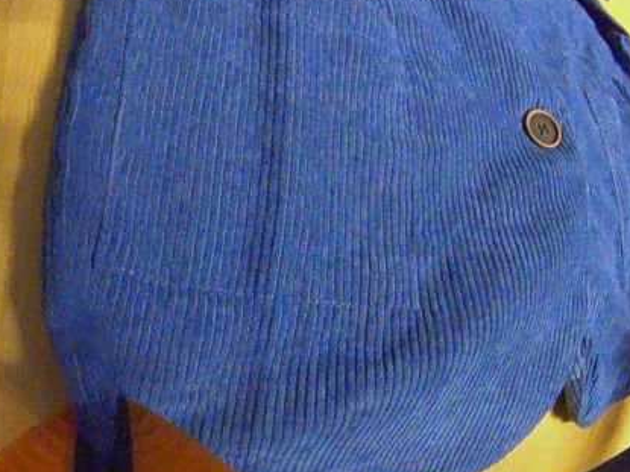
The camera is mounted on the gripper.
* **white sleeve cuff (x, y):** can't see any white sleeve cuff
* **shirt (x, y):** column 331, row 172
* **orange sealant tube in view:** false
